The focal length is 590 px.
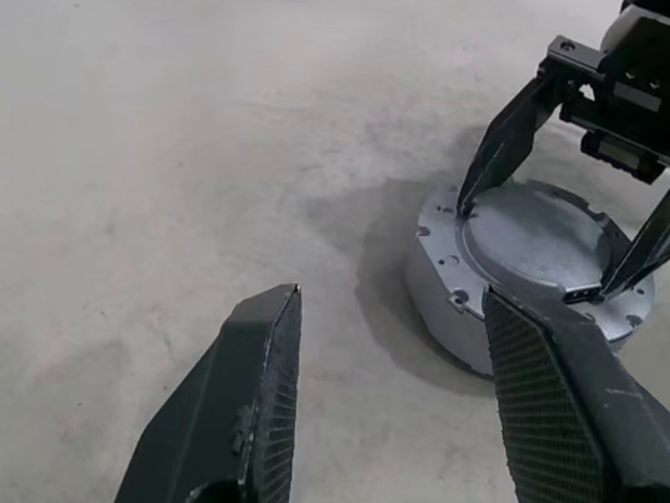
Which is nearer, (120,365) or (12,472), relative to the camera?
(12,472)

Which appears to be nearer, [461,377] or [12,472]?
[12,472]

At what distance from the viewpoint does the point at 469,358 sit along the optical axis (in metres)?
0.219

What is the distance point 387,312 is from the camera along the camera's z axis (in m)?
0.241

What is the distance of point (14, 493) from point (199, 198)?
144mm

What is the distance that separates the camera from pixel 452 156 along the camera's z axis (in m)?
0.332

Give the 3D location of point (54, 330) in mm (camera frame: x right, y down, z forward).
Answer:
(-101, 29, 210)

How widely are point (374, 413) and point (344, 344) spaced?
0.031 meters

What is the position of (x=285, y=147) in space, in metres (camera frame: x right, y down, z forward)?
(-0.026, -0.055, 0.312)

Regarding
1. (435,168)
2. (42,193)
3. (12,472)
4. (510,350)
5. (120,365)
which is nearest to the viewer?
(510,350)

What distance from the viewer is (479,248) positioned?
0.219m

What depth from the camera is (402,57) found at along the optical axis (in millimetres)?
416

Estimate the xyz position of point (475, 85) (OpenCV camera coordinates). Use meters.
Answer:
(0.097, -0.114, 0.401)

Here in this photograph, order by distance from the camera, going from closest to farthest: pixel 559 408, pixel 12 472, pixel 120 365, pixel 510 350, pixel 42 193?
pixel 559 408
pixel 510 350
pixel 12 472
pixel 120 365
pixel 42 193

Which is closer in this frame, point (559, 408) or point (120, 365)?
point (559, 408)

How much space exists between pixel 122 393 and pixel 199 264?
0.213 feet

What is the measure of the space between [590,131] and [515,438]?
20.8 centimetres

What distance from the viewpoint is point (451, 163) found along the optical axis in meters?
0.327

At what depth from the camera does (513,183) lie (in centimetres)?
25.2

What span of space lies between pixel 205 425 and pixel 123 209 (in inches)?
8.33

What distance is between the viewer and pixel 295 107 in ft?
1.125

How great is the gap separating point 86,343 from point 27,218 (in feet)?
0.240

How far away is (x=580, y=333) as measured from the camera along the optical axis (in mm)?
76
